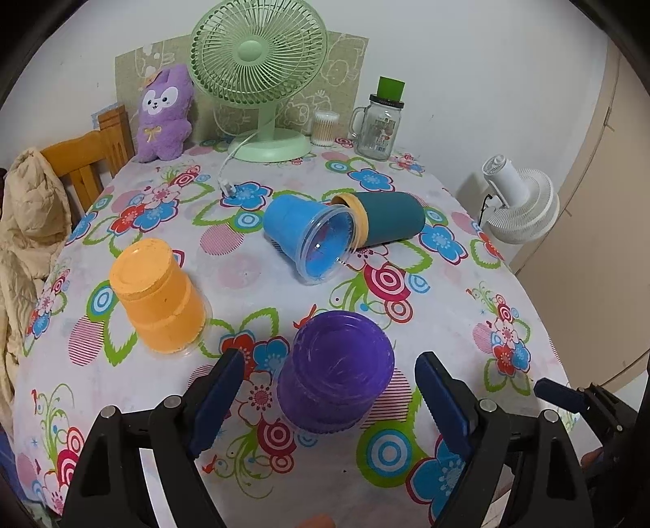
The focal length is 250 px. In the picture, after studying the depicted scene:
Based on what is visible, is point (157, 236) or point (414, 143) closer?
point (157, 236)

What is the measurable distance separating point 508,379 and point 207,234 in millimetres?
378

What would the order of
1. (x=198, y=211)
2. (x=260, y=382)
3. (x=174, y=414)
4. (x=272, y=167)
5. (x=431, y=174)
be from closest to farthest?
1. (x=174, y=414)
2. (x=260, y=382)
3. (x=198, y=211)
4. (x=272, y=167)
5. (x=431, y=174)

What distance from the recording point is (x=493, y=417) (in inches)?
2.50

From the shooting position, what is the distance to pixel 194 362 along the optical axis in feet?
0.580

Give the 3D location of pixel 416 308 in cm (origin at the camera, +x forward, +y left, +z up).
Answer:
(24.4, -9.1, -2.5)

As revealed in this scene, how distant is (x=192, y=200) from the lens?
0.312 meters

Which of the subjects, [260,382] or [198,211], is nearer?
[260,382]

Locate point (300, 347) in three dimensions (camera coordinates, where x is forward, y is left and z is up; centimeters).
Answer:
(11.7, 1.3, -3.1)

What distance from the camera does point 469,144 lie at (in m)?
0.605

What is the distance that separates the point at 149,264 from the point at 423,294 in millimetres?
255

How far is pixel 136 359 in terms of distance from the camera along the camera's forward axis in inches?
6.47

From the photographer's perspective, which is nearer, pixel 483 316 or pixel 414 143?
pixel 483 316

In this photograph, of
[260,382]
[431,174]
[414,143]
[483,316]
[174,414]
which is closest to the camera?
[174,414]

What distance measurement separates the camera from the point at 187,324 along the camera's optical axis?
0.168m

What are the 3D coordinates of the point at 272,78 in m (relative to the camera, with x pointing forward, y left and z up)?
(0.273, 0.082, 0.306)

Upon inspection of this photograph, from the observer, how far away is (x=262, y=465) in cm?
13.7

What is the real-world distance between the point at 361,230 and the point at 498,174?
576 mm

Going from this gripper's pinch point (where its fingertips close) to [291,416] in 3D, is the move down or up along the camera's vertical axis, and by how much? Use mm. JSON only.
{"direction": "down", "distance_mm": 54}

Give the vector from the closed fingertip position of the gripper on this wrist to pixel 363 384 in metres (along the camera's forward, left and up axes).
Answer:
(-0.020, -0.017, -0.013)

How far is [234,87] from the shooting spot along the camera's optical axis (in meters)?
0.270

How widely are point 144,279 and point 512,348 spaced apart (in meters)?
0.352

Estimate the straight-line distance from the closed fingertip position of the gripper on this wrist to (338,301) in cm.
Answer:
10.8

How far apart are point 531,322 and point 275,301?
0.331 metres

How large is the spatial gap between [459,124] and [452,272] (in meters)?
0.571

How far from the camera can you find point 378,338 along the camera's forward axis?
12.6 cm

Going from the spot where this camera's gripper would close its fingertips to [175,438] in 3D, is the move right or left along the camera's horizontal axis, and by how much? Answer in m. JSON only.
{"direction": "left", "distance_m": 0.044}
